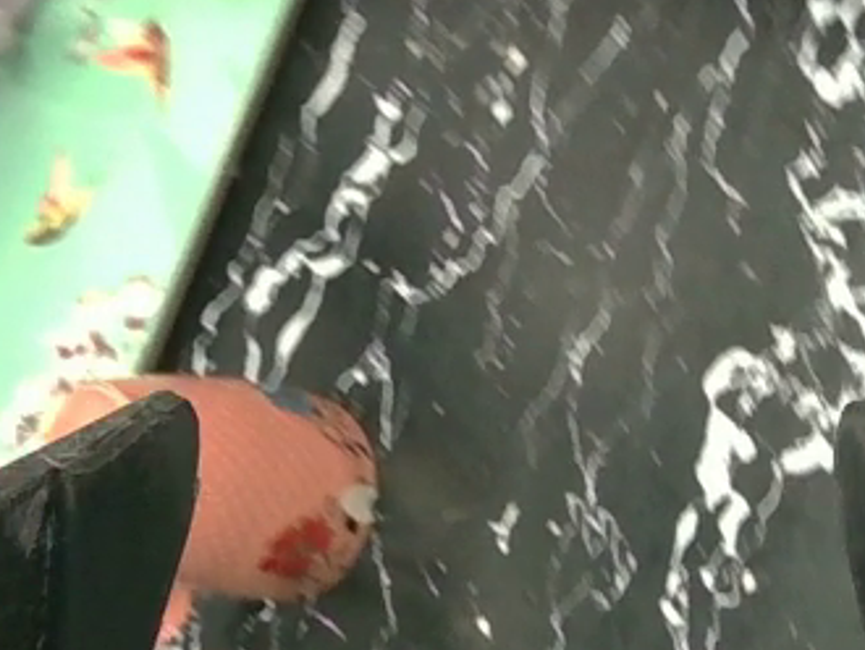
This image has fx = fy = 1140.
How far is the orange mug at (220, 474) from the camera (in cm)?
41.5
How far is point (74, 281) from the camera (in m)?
0.54
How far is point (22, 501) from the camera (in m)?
0.10
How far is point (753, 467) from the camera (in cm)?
37.0
